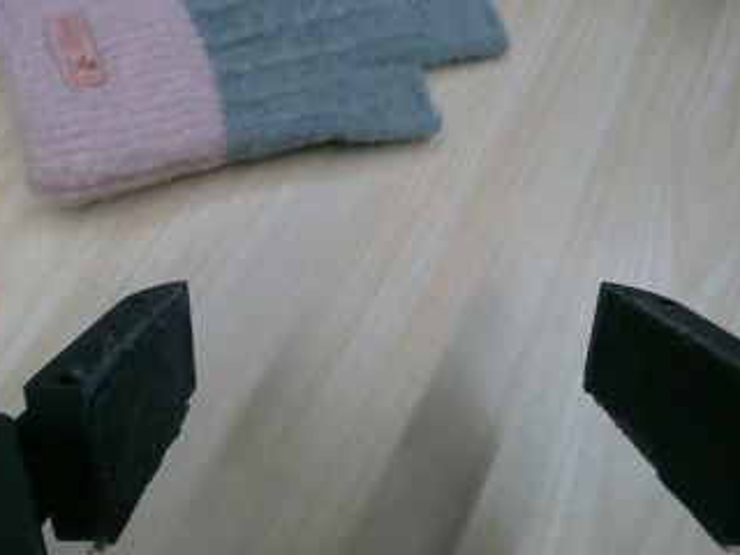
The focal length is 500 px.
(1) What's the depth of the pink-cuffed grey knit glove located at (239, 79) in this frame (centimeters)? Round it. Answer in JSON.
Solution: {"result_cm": 15}
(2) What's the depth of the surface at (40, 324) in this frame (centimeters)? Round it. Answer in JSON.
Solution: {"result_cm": 13}
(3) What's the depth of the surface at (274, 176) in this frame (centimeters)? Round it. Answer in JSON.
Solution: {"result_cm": 15}
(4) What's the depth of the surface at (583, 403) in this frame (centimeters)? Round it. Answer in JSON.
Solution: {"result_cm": 13}
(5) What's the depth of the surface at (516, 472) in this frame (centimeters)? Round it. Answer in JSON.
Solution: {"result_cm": 12}
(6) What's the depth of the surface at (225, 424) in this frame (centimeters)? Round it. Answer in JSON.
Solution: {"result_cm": 12}
